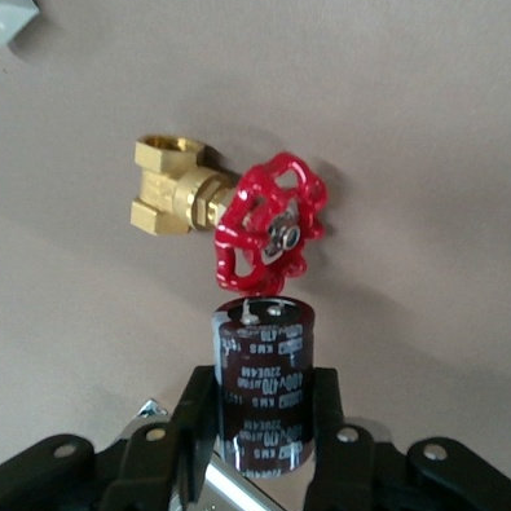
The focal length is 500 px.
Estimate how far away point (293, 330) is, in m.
0.139
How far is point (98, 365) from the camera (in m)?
0.257
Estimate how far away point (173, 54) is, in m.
0.193
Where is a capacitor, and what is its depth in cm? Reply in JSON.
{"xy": [263, 334], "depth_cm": 13.5}
